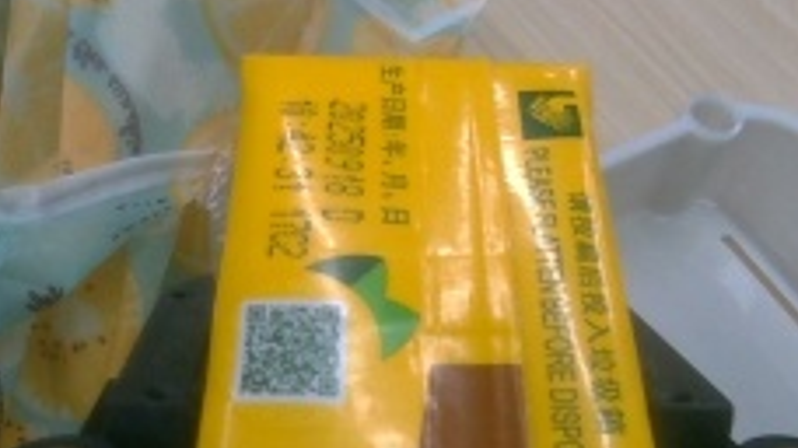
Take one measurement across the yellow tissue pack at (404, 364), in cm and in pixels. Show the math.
Actual size ~ 4.2 cm
Endpoints: (210, 359), (637, 370)
Apparent size = sqrt((637 - 210)**2 + (370 - 359)**2) = 427 px
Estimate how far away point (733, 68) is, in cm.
28.0
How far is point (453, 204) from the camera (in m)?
0.081
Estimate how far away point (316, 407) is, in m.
0.072
